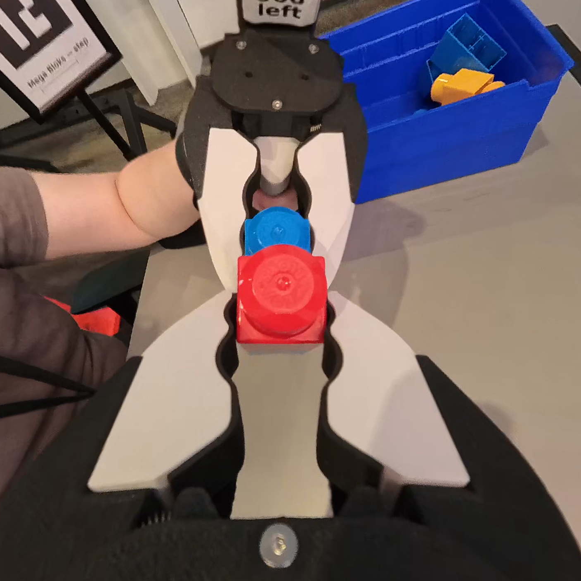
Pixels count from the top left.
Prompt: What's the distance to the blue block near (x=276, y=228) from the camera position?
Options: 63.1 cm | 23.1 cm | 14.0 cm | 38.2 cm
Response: 14.0 cm

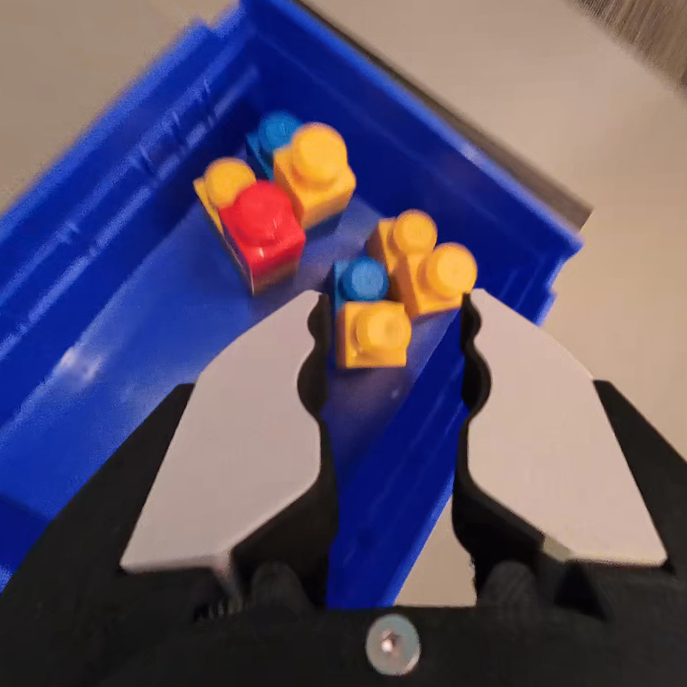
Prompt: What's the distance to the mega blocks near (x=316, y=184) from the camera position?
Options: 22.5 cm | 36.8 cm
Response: 22.5 cm

